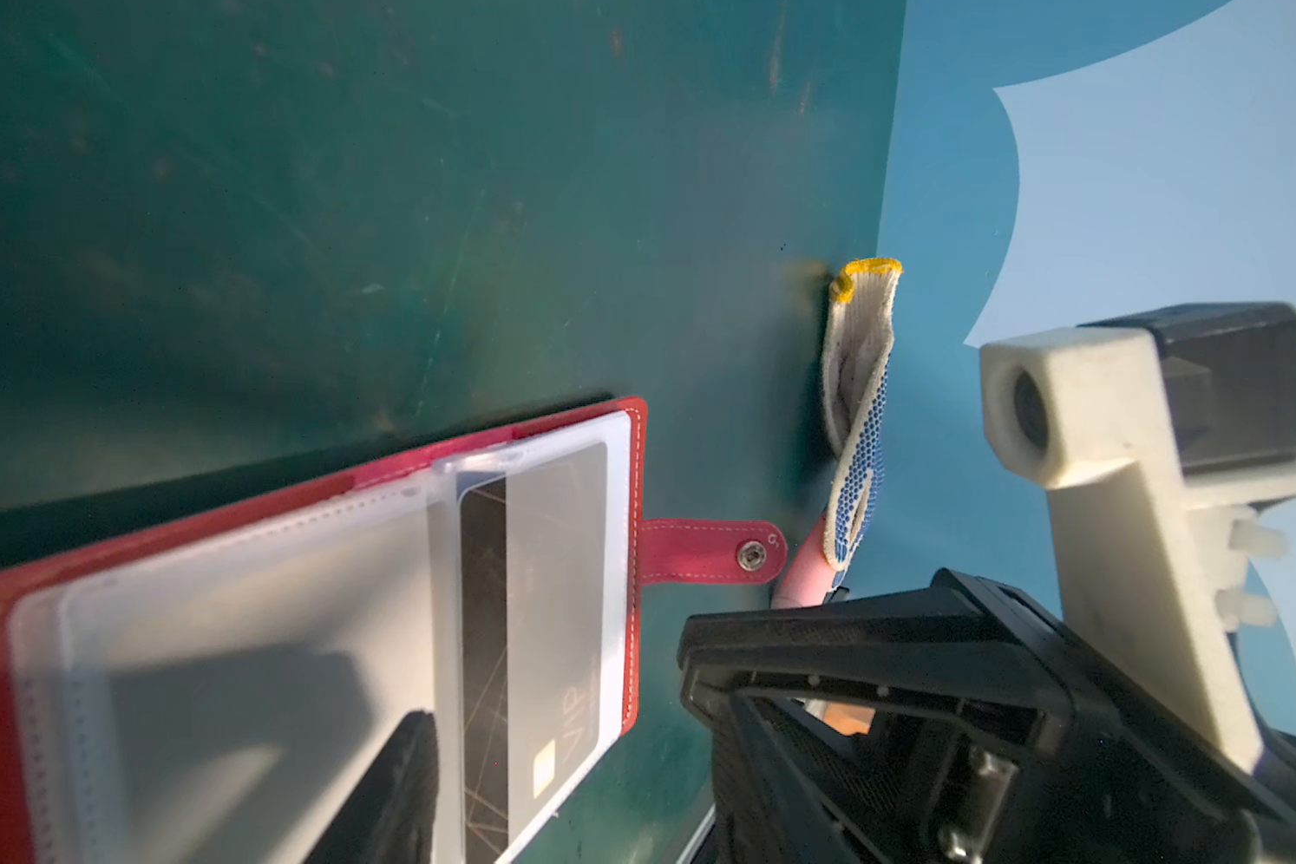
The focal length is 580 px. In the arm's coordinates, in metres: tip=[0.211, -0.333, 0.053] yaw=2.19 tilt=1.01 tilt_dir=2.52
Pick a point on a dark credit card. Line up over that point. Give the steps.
Dark credit card: pixel (543, 617)
Where the gripper would land: (432, 632)
Gap right in the image ≈ 0.032 m
Gap up in the image ≈ -0.013 m (measured in the arm's xy plane; from this camera angle, the point appears above the landing spot)
Image right, in the arm's axes = (cos(yaw), sin(yaw)) = (cos(2.19), sin(2.19)) = (-0.580, 0.814)
Image up, in the arm's axes = (-sin(yaw), cos(yaw)) = (-0.814, -0.580)
Move = gap right × image right + gap up × image up = 0.032 × (-0.580, 0.814) + (-0.013) × (-0.814, -0.580) = (-0.008, 0.034) m
New position = tip + move = (0.211, -0.333) + (-0.008, 0.034) = (0.203, -0.299) m
Length of the move = √((-0.008)² + 0.034²) = 0.035 m
Lined up before moving (within 0.02 m)? 0.035 ≥ 0.02, so no
